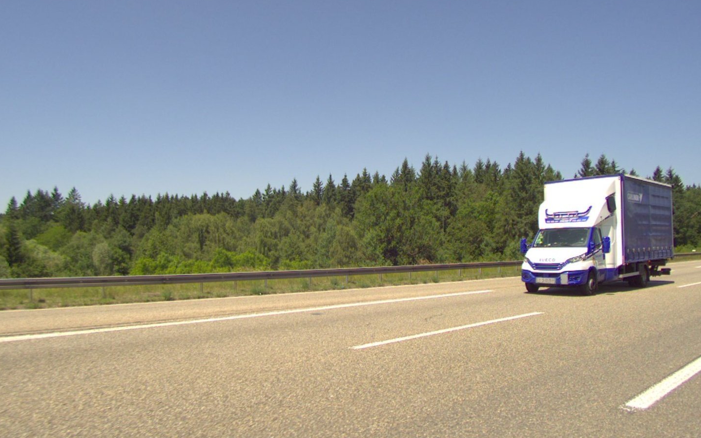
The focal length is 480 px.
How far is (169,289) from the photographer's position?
16.8m

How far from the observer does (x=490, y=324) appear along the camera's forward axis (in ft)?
30.1

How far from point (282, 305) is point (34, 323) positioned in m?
5.44

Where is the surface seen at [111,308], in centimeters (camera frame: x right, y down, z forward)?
(-617, 223, 1193)

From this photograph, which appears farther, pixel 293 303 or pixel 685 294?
pixel 685 294

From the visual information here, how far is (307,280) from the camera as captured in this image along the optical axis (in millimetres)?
20109

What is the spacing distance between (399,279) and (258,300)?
9.67 m

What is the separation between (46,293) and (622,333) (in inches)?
607

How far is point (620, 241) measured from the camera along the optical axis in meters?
16.8

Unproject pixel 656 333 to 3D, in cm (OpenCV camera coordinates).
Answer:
(510, 186, 850)

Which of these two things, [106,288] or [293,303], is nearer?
[293,303]

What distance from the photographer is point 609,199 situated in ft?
54.2

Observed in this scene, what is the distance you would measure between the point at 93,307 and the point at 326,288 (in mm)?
8856

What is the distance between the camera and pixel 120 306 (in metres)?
12.8

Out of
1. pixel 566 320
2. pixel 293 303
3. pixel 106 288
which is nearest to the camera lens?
pixel 566 320

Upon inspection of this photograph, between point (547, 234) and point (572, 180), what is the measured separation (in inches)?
91.7

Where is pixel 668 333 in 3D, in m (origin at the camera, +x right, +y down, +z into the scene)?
(5.28, 1.85, 8.48)

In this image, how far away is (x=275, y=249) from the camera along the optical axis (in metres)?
77.9

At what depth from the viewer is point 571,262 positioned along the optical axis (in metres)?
15.4

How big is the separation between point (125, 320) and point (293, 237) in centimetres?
6705

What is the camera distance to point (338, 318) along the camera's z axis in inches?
381

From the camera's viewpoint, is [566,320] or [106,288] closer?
[566,320]

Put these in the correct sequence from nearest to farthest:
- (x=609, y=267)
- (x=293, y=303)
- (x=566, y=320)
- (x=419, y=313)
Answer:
(x=566, y=320)
(x=419, y=313)
(x=293, y=303)
(x=609, y=267)
